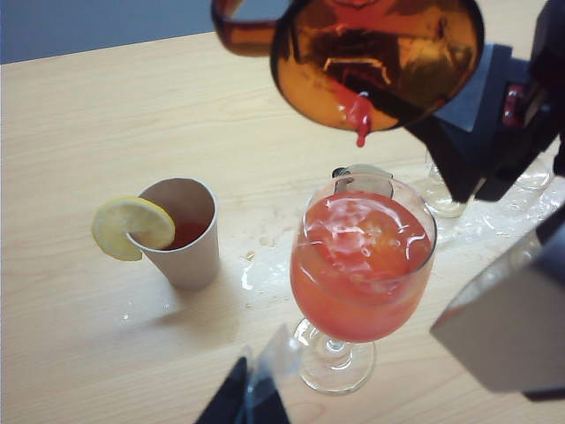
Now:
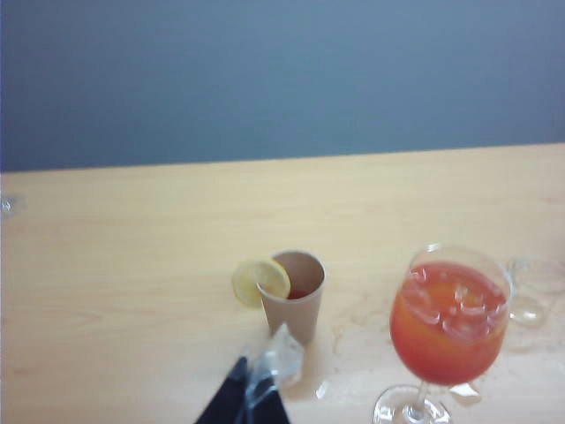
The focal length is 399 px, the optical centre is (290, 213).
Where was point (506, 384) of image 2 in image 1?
[426, 287]
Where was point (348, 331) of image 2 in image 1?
[258, 257]
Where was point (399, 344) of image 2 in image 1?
[303, 307]
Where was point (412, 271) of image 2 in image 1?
[310, 214]
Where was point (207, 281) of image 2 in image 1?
[79, 221]
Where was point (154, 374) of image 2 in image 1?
[27, 351]
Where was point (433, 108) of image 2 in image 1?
out of view
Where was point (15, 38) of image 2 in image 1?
out of view
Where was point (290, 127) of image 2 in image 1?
out of view
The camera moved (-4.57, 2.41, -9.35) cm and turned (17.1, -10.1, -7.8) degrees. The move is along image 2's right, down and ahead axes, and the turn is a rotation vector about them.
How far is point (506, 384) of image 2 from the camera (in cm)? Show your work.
Match in image 1: (426, 287)
Lens distortion: small
Corrected for the turn = (426, 287) rotated by (-17.1, 10.1, 7.8) degrees = (511, 463)
Parallax in y = 463 - 384 = 79 px
Pixels from centre = 463 - 213 = 250 px
Depth = (focal length * move down - pixels from centre * move ahead) / parallax = (399 * 2.41 - 250 * (-9.35)) / 79 = (961.59 - (-2337.5)) / 79 = 3299.09 / 79 = 41.8 cm
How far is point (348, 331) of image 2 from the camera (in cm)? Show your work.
Match in image 1: (258, 257)
Lens distortion: small
Corrected for the turn = (258, 257) rotated by (-17.1, 10.1, 7.8) degrees = (314, 385)
Parallax in y = 385 - 331 = 54 px
Pixels from centre = 385 - 213 = 172 px
Depth = (focal length * move down - pixels from centre * move ahead) / parallax = (399 * 2.41 - 172 * (-9.35)) / 54 = (961.59 - (-1608.2)) / 54 = 2569.79 / 54 = 47.6 cm
